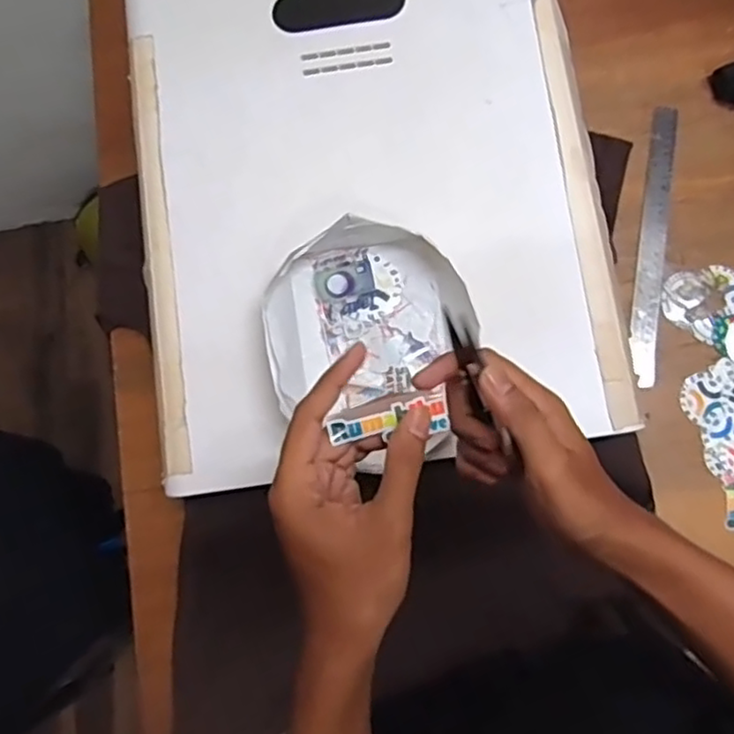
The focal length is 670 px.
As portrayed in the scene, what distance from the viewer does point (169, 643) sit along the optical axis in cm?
69.6

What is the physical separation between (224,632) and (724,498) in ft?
1.705

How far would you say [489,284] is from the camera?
565mm

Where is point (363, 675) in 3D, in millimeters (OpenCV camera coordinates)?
(-1, 160, 357)

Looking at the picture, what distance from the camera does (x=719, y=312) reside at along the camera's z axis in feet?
2.342

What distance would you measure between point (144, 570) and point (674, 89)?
0.791 metres

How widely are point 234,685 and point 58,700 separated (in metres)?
0.907

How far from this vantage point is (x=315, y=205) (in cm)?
58.7

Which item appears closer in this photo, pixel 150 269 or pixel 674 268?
pixel 150 269

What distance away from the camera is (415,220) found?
1.892 feet

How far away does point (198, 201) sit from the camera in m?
0.587

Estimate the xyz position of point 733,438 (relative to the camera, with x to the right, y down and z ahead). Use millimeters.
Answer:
(382, 74, 694)

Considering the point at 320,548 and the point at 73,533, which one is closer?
the point at 320,548

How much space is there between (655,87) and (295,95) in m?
0.441

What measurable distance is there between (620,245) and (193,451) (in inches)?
19.64

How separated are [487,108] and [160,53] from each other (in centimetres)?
30.6

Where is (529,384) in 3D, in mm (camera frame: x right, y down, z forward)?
(95, 10, 390)

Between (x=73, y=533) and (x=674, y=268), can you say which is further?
(x=73, y=533)

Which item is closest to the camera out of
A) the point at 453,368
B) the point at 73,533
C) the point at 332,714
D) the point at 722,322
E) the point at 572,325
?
the point at 332,714

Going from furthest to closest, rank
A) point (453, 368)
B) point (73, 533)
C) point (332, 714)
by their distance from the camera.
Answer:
point (73, 533) > point (453, 368) > point (332, 714)

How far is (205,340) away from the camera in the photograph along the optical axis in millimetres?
570

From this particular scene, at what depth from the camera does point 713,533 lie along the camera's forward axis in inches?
27.01

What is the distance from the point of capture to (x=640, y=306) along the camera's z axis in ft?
2.359
